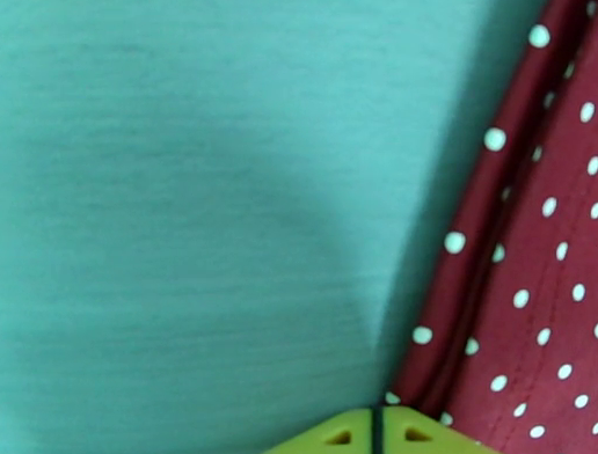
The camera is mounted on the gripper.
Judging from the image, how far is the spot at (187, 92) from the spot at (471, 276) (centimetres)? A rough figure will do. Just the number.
6
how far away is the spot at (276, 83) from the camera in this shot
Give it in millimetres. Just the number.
62
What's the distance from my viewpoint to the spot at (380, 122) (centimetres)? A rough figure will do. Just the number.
7
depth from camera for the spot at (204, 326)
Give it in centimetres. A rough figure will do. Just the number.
7
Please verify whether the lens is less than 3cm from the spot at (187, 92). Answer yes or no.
no
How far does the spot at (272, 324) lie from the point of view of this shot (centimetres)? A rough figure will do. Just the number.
7
